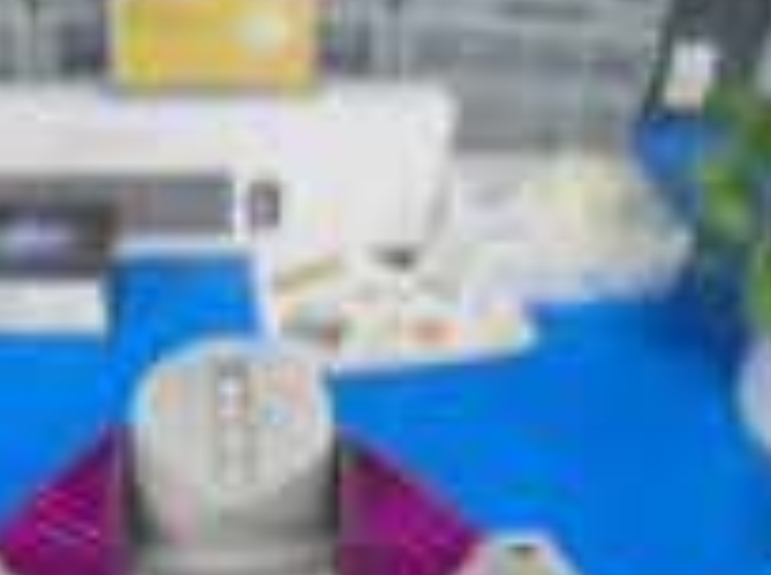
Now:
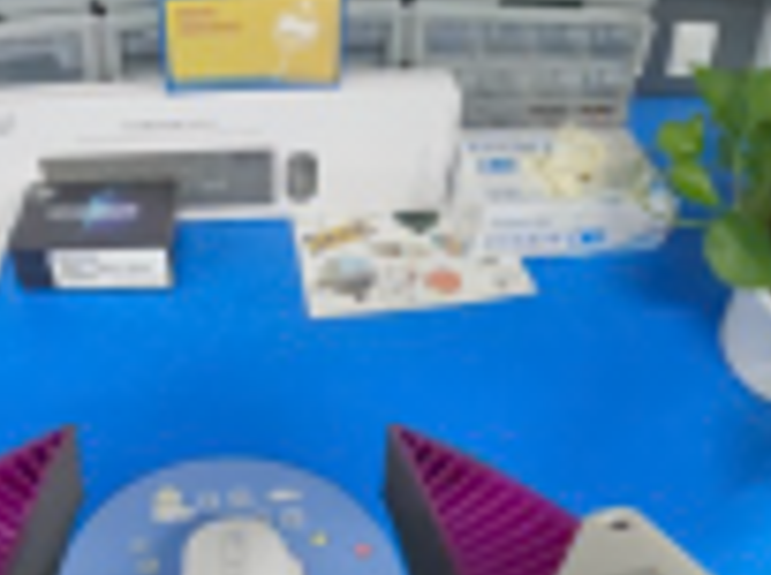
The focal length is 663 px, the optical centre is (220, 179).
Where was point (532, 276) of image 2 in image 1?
[533, 322]
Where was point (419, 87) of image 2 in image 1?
[405, 101]
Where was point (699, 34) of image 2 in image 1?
[699, 57]
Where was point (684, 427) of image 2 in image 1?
[702, 495]
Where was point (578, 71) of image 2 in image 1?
[579, 92]
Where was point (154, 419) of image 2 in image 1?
hidden
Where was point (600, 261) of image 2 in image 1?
[606, 307]
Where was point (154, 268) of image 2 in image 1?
[86, 309]
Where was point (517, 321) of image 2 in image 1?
[515, 374]
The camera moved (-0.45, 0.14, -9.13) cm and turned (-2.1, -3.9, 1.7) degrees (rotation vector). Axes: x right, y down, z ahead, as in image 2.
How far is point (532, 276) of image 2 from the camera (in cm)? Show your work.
Match in image 1: (533, 322)
Lens distortion: too large to triangulate
Depth ≈ 55.4 cm
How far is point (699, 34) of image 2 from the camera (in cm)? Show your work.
Match in image 1: (699, 57)
Lens distortion: too large to triangulate
Depth ≈ 74.6 cm
